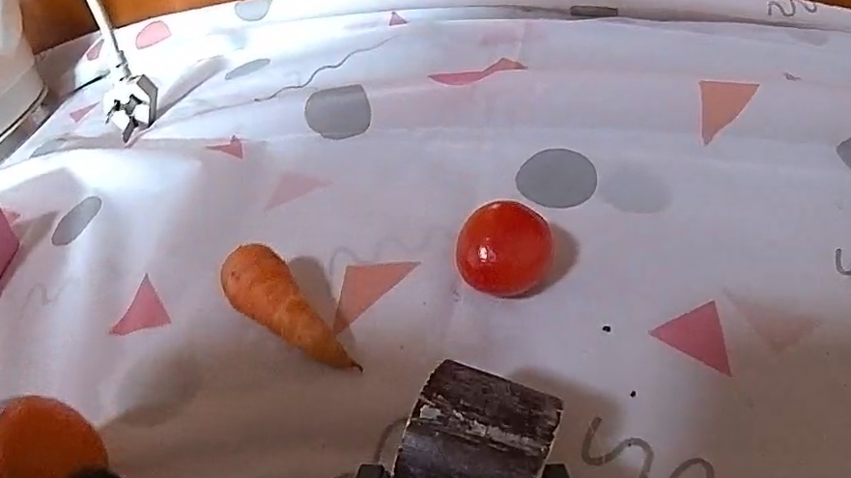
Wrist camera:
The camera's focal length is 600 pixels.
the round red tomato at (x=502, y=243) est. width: 3 centimetres
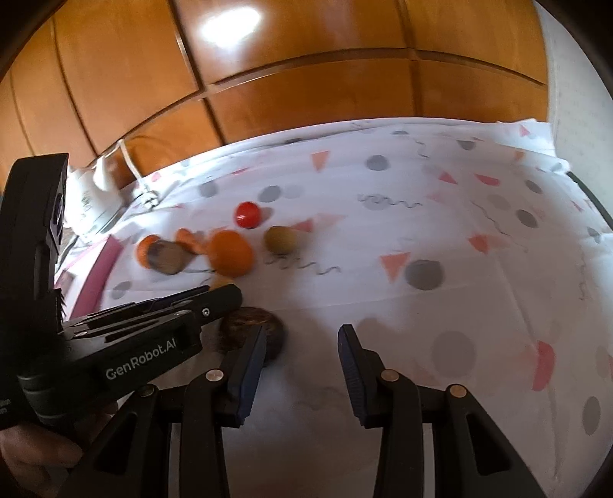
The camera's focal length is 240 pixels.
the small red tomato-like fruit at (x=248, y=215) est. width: 3 centimetres
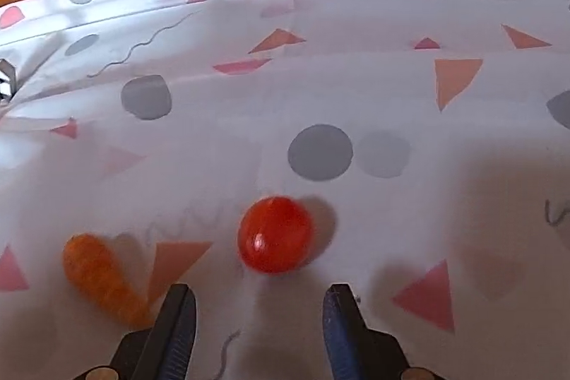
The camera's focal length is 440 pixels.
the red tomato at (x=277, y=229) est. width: 3 centimetres
